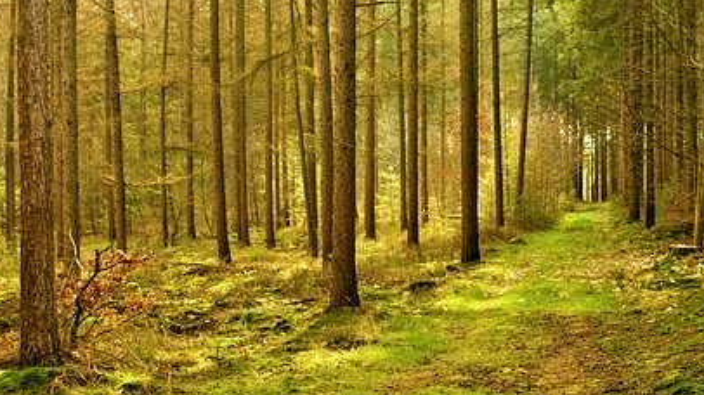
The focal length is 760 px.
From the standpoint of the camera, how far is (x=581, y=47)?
33797 mm

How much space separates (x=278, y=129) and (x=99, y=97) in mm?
8551

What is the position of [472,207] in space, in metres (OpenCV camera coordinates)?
(2.85, 0.22, 17.87)

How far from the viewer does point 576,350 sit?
10017mm

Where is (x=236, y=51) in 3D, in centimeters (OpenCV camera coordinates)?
(-335, -429, 2299)

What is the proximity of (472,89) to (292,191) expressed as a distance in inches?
886

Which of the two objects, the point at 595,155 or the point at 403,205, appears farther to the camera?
the point at 595,155

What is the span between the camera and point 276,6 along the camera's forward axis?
28.0 m

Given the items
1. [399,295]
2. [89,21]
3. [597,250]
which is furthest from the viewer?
[89,21]

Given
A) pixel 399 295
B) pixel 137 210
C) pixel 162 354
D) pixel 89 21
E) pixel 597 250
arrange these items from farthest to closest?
pixel 137 210, pixel 89 21, pixel 597 250, pixel 399 295, pixel 162 354

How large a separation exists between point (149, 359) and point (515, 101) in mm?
38464

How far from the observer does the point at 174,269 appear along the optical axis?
19865mm

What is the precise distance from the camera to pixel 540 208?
25699 millimetres

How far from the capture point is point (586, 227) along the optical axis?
25.9 metres

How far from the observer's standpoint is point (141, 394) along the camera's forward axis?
28.4 feet

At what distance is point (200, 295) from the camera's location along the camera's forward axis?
15.6 m

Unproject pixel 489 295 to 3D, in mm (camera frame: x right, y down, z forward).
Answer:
(2628, 1868, 14365)

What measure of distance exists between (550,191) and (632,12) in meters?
8.04

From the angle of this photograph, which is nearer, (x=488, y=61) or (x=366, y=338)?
(x=366, y=338)

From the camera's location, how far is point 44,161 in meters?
8.61

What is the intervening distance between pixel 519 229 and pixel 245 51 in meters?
10.6

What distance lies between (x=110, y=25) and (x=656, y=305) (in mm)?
16252

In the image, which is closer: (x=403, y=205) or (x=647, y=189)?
(x=647, y=189)
